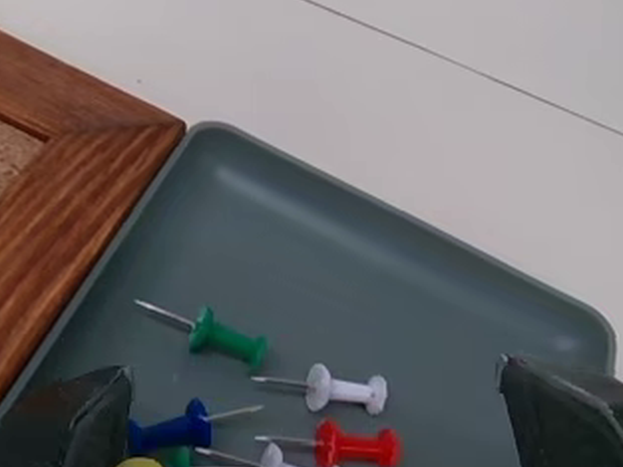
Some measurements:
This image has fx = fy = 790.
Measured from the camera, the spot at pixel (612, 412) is 77 mm away.
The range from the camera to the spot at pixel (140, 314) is 136 mm.
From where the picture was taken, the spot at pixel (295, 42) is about 211 mm away.
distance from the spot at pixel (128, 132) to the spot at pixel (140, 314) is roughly 34 mm
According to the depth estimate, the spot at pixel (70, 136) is 137 mm from the camera.
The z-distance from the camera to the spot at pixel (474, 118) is 220 mm.
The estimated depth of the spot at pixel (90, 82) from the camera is 147 mm.
